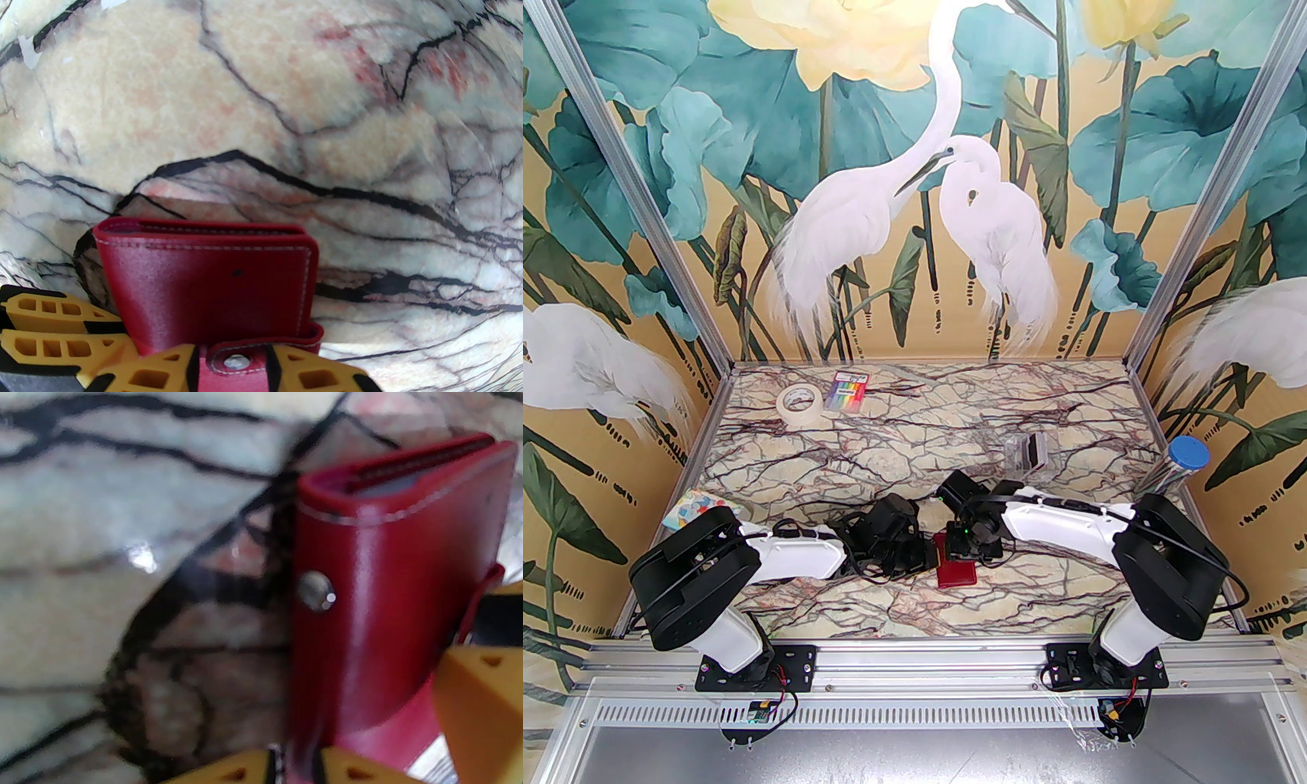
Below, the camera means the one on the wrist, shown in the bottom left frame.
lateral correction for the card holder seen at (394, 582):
Right
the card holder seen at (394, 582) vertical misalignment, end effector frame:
Up by 4.3 cm
